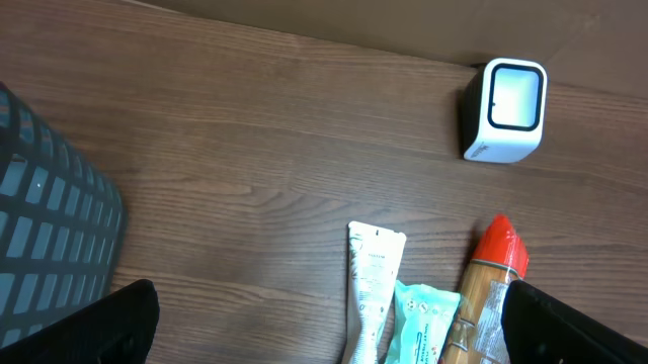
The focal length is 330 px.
TCP lateral offset to the white printed tube at (377, 244) (metres; positive means right):
0.065
TCP advance needed to reach the white printed tube at (377, 244) (metres):
0.267
